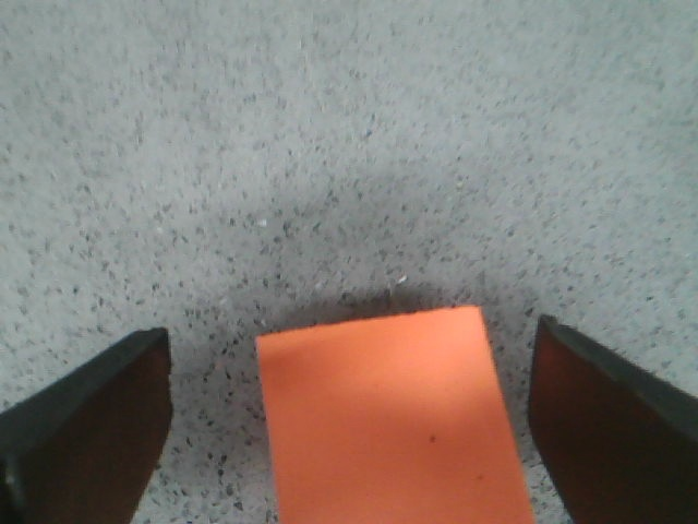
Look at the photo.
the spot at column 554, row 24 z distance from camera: 26.6 cm
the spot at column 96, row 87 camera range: 21.9 cm
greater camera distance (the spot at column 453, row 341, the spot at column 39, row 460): The spot at column 453, row 341
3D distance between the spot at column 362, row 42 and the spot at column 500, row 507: 19.6 cm
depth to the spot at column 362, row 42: 24.6 cm
